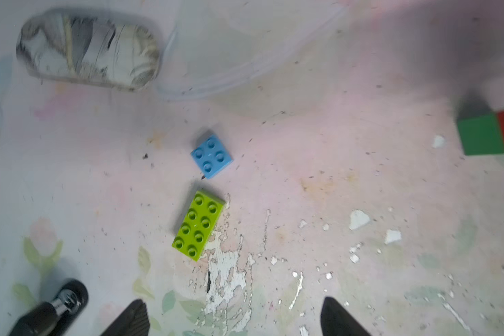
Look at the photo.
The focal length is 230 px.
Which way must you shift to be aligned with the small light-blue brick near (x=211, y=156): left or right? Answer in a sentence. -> With respect to the fingers, the small light-blue brick near (x=211, y=156) is located on the left.
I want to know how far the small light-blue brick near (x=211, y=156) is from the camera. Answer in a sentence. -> Along the camera's viewing axis, the small light-blue brick near (x=211, y=156) is 242 mm out.
